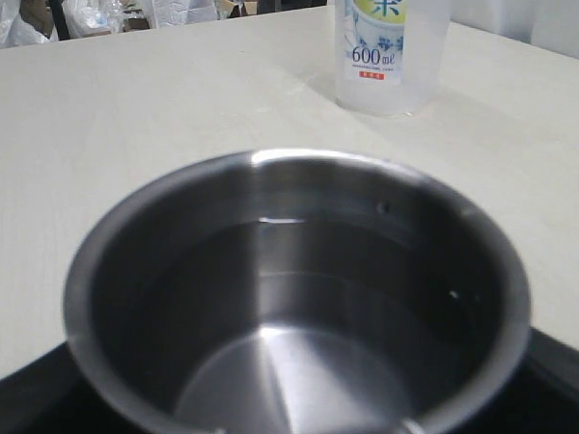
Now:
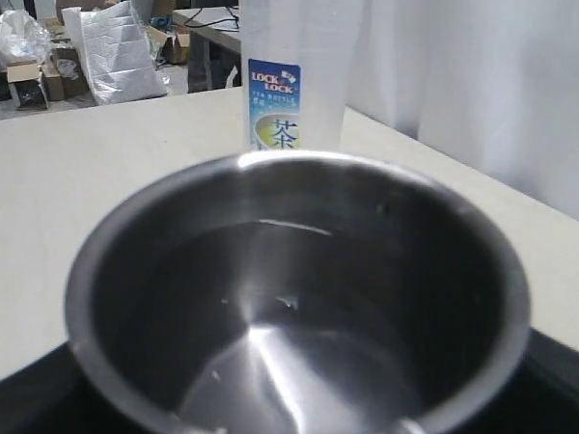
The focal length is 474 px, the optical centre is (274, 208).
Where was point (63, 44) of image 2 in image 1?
[134, 15]
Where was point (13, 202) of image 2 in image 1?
[91, 102]
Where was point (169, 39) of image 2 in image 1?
[236, 6]
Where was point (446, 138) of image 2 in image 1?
[568, 36]
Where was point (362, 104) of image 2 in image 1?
[460, 13]
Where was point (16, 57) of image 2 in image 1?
[92, 28]
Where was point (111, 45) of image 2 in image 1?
[180, 12]
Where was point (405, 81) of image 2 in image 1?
out of view
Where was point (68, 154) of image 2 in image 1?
[144, 65]
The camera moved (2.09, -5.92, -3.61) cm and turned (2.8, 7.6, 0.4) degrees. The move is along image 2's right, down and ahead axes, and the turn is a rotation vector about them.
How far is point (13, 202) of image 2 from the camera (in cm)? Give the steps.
Same point in image 1: (91, 102)
Lens distortion: small
Corrected for the turn = (91, 102) rotated by (-2.8, -7.6, -0.4) degrees = (16, 122)
Parallax in y = 122 - 202 = -80 px
Pixels from centre = 122 - 208 = -86 px
Depth = (focal length * move down - pixels from centre * move ahead) / parallax = (474 * (-5.92) - (-86) * (-3.61)) / (-80) = (-2806.08 - 310.46) / (-80) = -3116.54 / (-80) = 39.0 cm
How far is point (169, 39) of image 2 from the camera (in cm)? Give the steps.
Same point in image 1: (236, 6)
Lens distortion: small
Corrected for the turn = (236, 6) rotated by (-2.8, -7.6, -0.4) degrees = (172, 30)
Parallax in y = 30 - 39 = -9 px, too small to triangulate
Estimated depth ~ 367.7 cm
